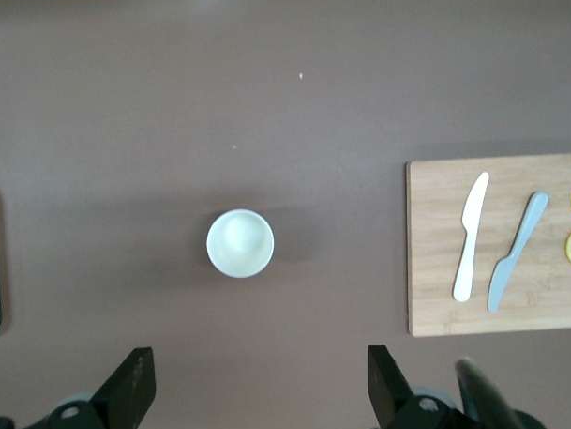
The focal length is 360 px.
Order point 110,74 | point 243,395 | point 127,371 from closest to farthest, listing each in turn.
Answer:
point 127,371 < point 110,74 < point 243,395

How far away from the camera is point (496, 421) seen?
0.094m

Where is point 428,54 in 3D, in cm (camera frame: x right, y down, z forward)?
(18.7, -20.9, 47.6)

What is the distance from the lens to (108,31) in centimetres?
46.3

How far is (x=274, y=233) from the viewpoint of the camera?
49.2 cm

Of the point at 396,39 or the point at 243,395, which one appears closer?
the point at 396,39

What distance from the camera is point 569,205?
483 millimetres

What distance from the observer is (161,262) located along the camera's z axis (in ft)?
1.612

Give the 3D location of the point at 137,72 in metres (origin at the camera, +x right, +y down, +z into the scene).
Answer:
(-0.192, -0.183, 0.469)

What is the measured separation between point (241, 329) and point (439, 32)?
18.76 inches

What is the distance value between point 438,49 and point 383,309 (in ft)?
1.167

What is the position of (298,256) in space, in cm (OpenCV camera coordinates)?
(1.8, 5.8, 49.6)

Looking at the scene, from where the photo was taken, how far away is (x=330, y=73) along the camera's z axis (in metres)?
0.475

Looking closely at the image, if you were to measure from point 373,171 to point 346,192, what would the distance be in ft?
0.152

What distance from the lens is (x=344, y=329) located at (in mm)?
506

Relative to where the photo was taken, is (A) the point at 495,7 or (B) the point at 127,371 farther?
(A) the point at 495,7

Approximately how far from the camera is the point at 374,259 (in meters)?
0.498

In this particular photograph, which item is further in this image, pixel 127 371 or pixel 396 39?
pixel 396 39

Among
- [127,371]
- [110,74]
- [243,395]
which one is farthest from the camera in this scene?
[243,395]

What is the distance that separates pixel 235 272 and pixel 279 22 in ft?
1.059

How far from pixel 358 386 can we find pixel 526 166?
14.86 inches

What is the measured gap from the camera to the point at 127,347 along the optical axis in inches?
19.68

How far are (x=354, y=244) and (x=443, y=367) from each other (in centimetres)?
22.2
